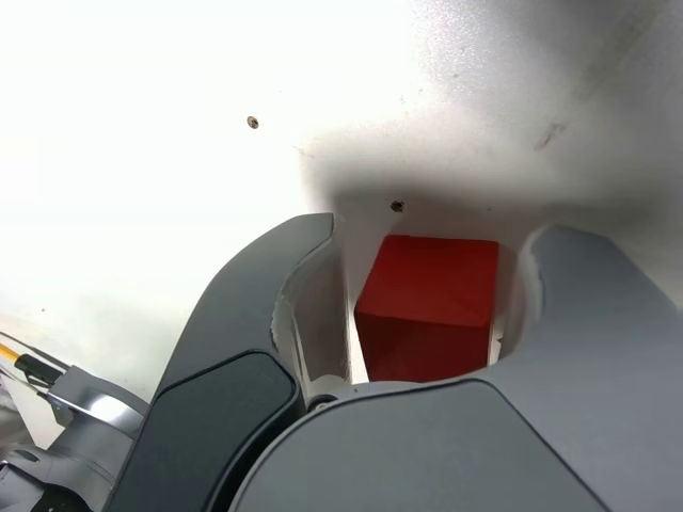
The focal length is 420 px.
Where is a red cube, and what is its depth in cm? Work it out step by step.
Location: (429, 307)
Opposite edges: (357, 306), (493, 314)
Apparent size = √((493 − 357)² + (314 − 306)²) = 136 px
Physical size ≈ 3.9 cm
Distance from the camera = focal length × physical size / apparent size = 420 × 3.9 / 136 = 12.0 cm
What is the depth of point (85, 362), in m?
0.358
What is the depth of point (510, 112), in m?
0.115
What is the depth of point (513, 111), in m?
0.115
